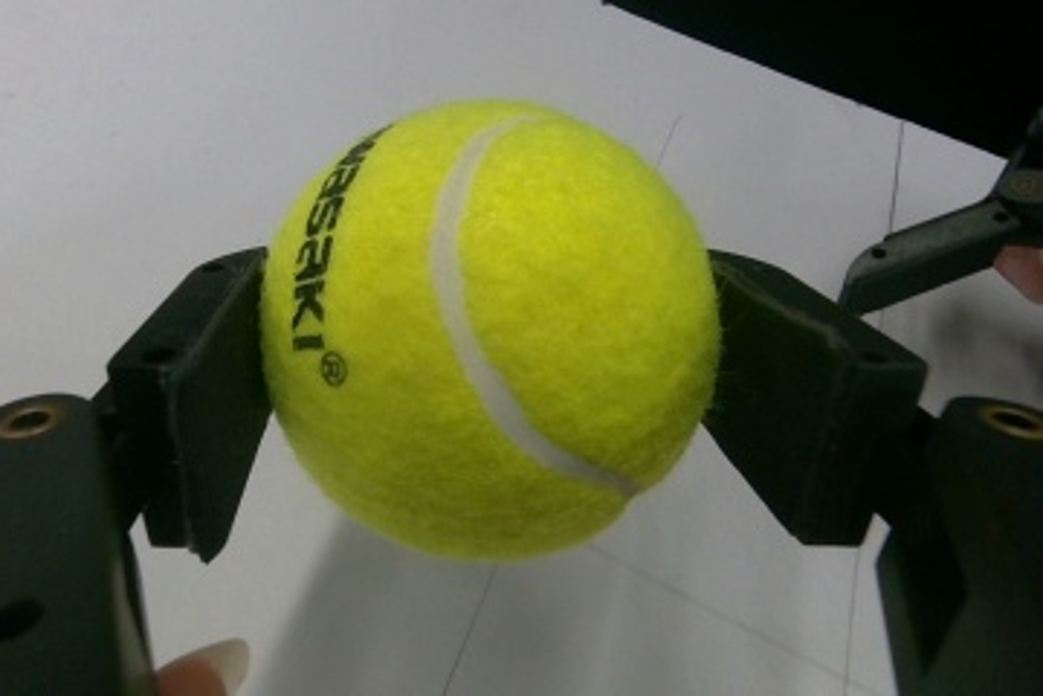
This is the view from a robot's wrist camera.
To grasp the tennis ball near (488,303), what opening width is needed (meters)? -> Around 0.063 m.
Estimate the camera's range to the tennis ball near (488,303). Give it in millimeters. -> Around 73 mm.
